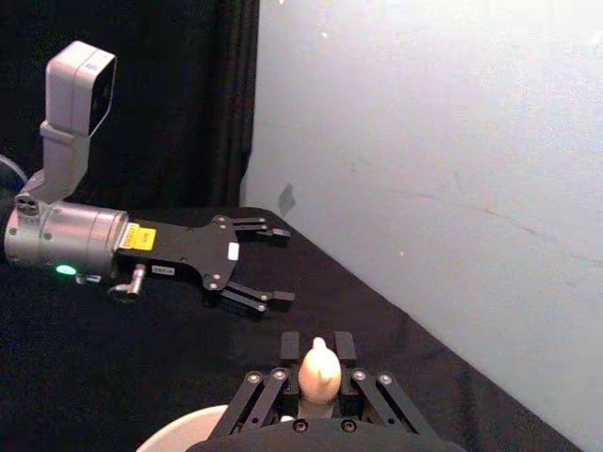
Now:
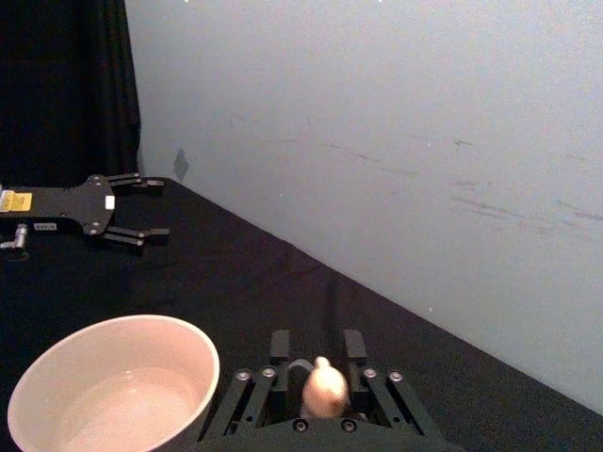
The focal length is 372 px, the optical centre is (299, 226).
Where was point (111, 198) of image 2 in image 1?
[235, 246]
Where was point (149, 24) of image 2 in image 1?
[278, 57]
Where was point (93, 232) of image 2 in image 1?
[213, 286]
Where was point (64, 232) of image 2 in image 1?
[181, 279]
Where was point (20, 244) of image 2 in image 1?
[135, 289]
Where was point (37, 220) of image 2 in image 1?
[156, 263]
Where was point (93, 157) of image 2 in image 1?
[200, 180]
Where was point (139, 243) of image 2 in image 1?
[261, 308]
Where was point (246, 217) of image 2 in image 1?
[353, 269]
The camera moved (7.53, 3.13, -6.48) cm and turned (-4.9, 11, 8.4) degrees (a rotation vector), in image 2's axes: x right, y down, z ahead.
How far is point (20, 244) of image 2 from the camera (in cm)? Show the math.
In image 1: (135, 289)
Lens distortion: small
Without the rotation = (135, 289) rotated by (4.9, -11, -8.4) degrees = (54, 293)
Disparity in y = 293 - 244 = 49 px
Pixels from centre = 293 - 226 = 67 px
Depth = (focal length * move down - pixels from centre * move ahead) / disparity = (372 * 3.13 - 67 * (-6.48)) / 49 = (1164.36 - (-434.16)) / 49 = 1598.52 / 49 = 32.6 cm
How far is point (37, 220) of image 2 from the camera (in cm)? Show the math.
In image 1: (156, 263)
Lens distortion: small
Without the rotation = (156, 263) rotated by (4.9, -11, -8.4) degrees = (74, 261)
Disparity in y = 261 - 220 = 41 px
Pixels from centre = 261 - 226 = 35 px
Depth = (focal length * move down - pixels from centre * move ahead) / disparity = (372 * 3.13 - 35 * (-6.48)) / 41 = (1164.36 - (-226.8)) / 41 = 1391.16 / 41 = 33.9 cm
